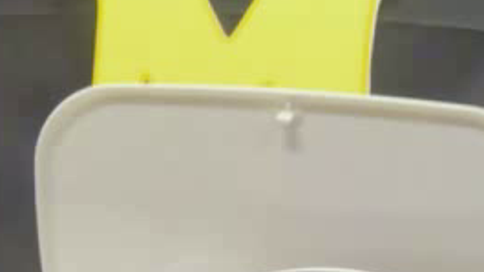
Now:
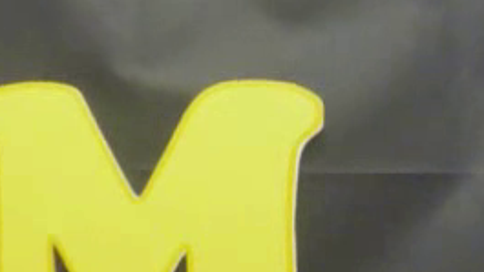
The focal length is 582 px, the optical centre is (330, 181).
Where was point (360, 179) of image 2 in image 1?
[433, 31]
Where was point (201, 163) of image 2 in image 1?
[288, 7]
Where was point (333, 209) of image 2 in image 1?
[406, 56]
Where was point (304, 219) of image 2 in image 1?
[379, 63]
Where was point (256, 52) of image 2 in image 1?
out of view
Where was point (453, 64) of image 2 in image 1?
out of view
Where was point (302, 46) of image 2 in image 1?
out of view
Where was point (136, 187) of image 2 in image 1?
[226, 27]
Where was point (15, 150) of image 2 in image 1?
out of view
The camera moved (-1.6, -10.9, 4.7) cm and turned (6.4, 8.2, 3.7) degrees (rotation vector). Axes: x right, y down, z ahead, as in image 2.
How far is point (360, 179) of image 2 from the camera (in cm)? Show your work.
Same point in image 1: (433, 31)
Lens distortion: too large to triangulate
Depth by eye ≈ 54.8 cm
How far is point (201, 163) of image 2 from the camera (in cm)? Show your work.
Same point in image 1: (288, 7)
Lens distortion: too large to triangulate
Depth by eye ≈ 53.7 cm
